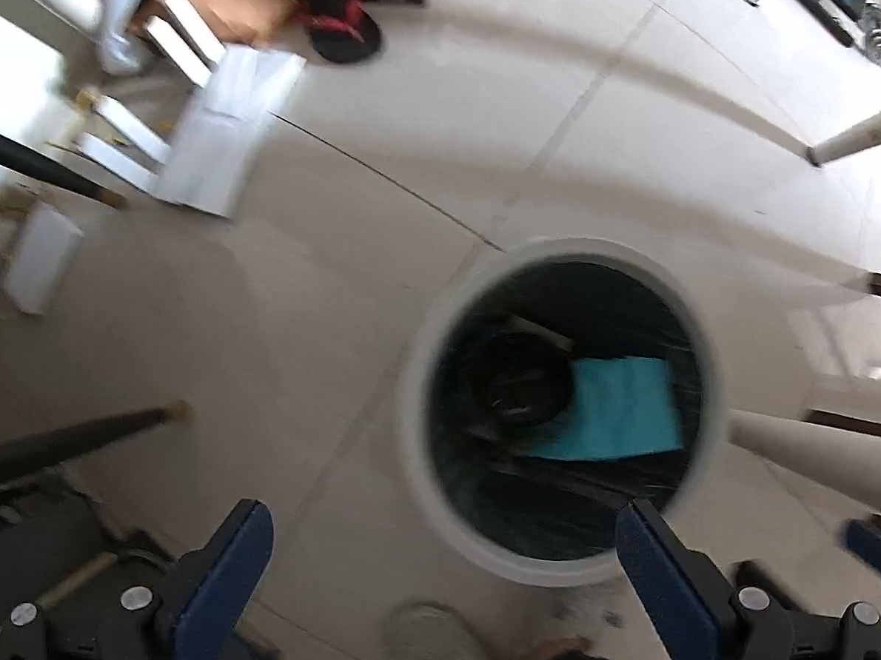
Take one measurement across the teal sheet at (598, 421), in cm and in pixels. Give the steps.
Real span ≈ 8.8 cm
Edge pixels: (595, 359), (601, 461)
Span in the image = √((601 − 595)² + (461 − 359)²) = 102 px
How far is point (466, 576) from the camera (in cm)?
58.3
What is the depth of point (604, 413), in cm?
36.9
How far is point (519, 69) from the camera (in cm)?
54.6
